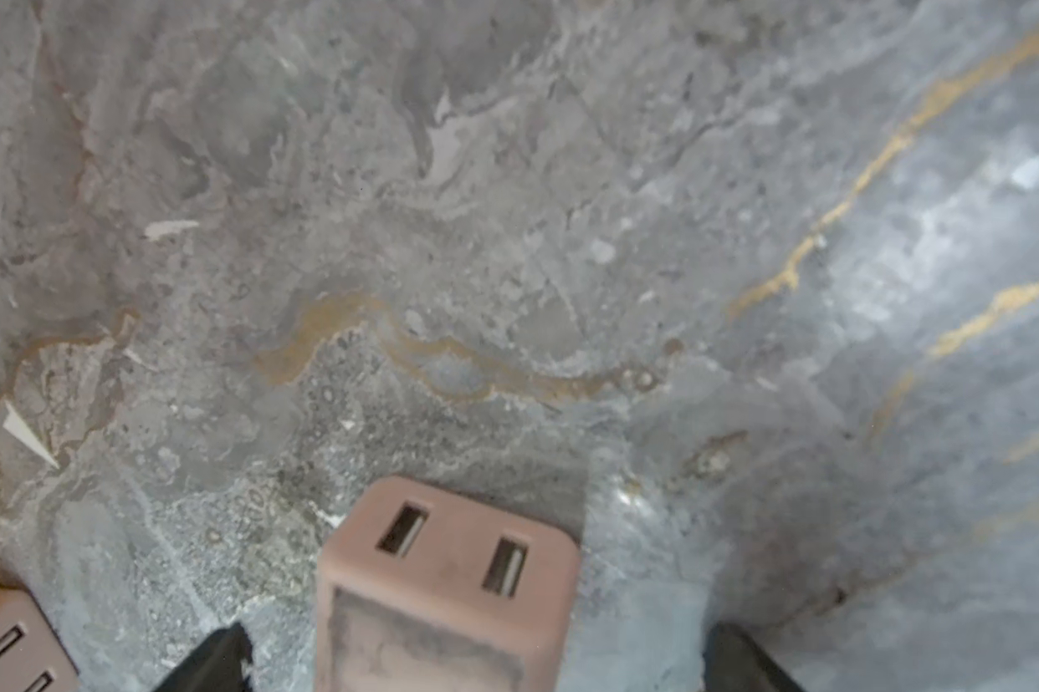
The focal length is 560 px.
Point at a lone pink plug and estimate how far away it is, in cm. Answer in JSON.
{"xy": [433, 655], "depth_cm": 8.6}
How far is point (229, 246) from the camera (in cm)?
10.4
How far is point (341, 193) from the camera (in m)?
0.093
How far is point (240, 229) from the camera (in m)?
0.102
